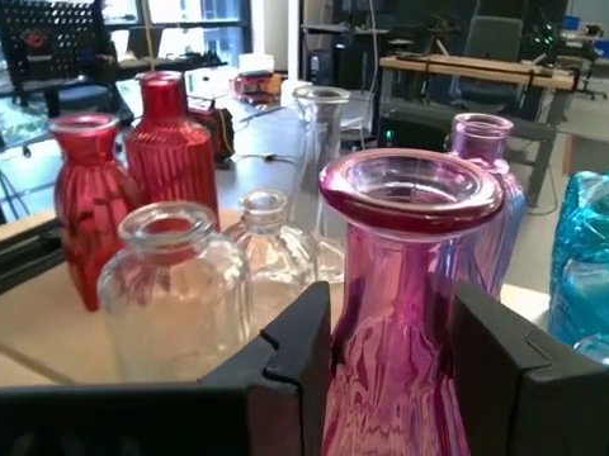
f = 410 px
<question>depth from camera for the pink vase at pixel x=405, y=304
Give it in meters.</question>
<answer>0.081 m</answer>
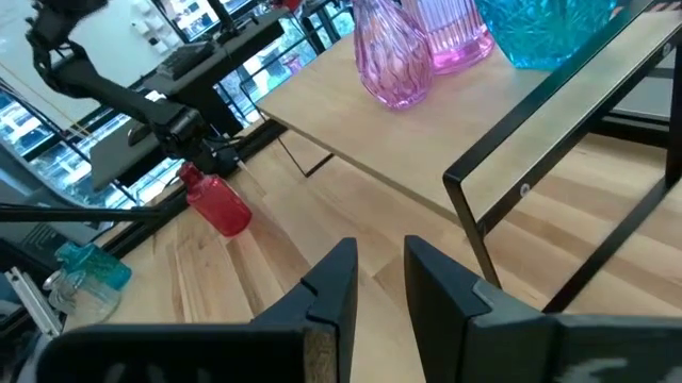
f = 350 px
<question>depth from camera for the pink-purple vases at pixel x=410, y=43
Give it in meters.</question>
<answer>0.255 m</answer>
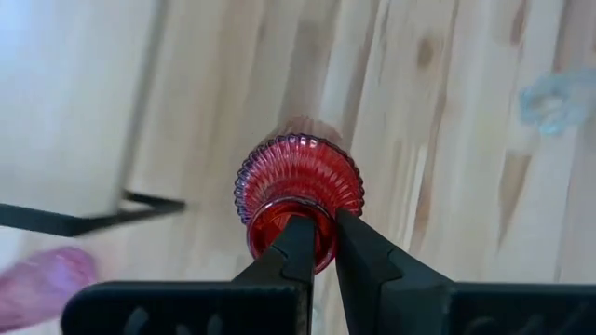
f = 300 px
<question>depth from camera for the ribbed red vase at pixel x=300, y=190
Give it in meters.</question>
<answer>0.116 m</answer>
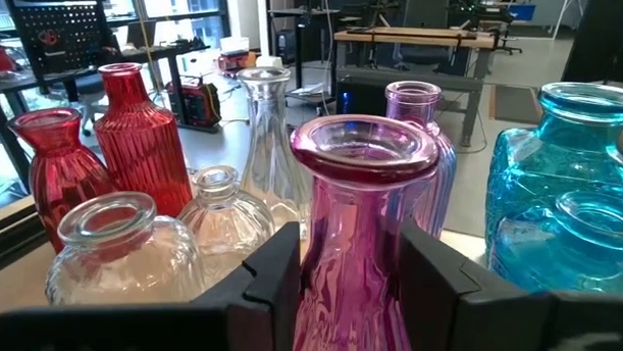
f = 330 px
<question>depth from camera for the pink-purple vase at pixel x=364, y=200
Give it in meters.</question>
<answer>0.077 m</answer>
